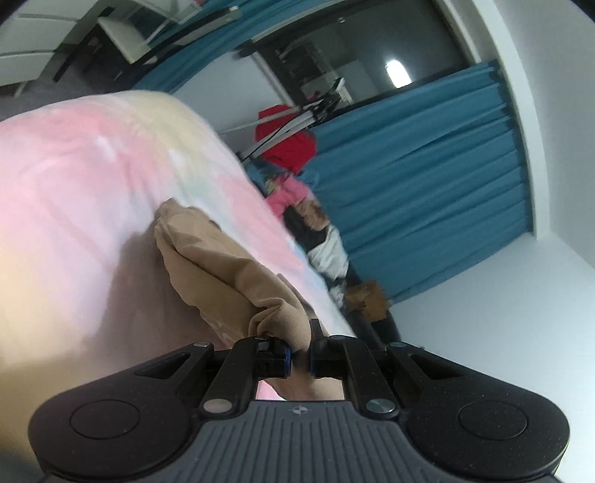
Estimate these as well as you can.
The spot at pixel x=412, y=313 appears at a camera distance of 220 cm.
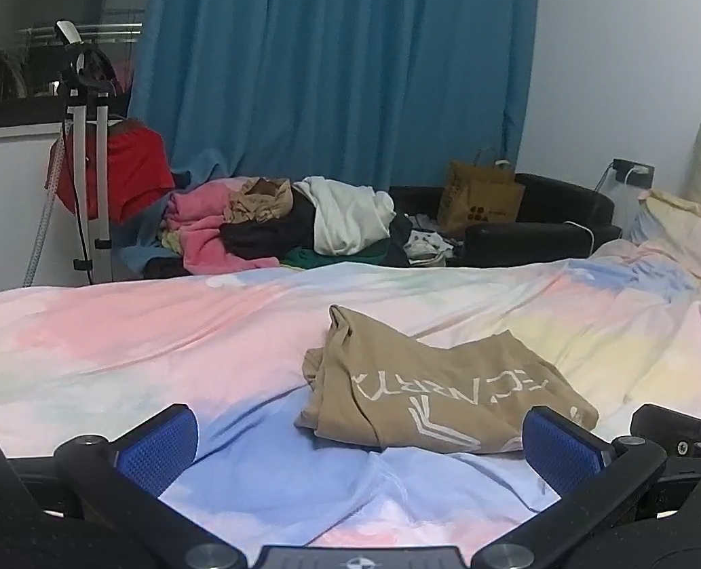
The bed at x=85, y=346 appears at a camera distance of 58 cm.
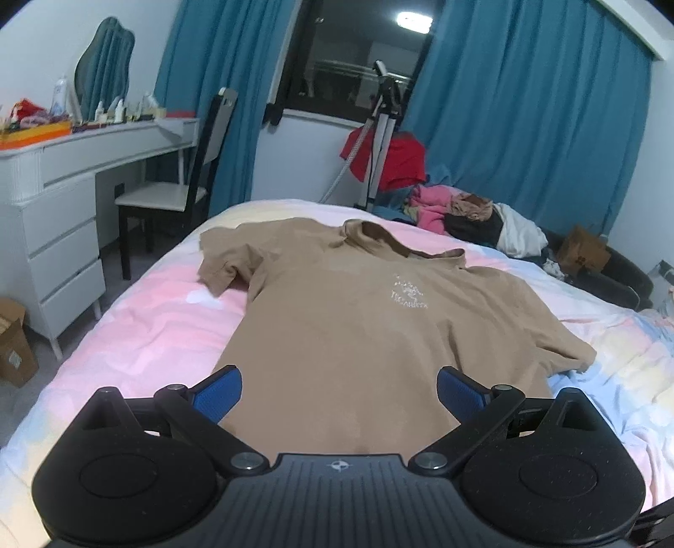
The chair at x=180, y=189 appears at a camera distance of 139 cm.
